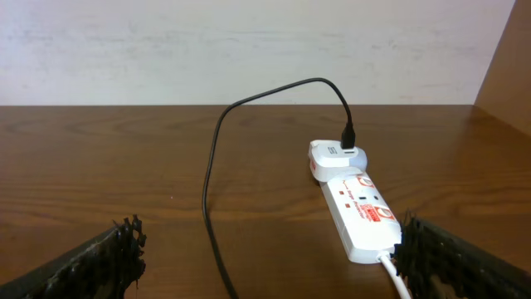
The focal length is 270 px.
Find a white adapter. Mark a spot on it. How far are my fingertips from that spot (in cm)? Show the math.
Where the fingertips would meet: at (262, 247), depth ≈ 9.5 cm
White adapter: at (367, 225), depth ≈ 28.4 cm
Forward = object depth - fingertip depth = 28.4 - 9.5 = 18.9 cm
Right of the fingertips ≈ 11.1 cm
Down from the fingertips ≈ 4.7 cm
Straight-line distance = √(forward² + right² + down²) = √(18.9² + 11.1² + 4.7²) = 22.4 cm
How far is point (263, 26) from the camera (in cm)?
54.1
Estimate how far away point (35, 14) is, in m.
0.51
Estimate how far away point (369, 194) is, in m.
0.32
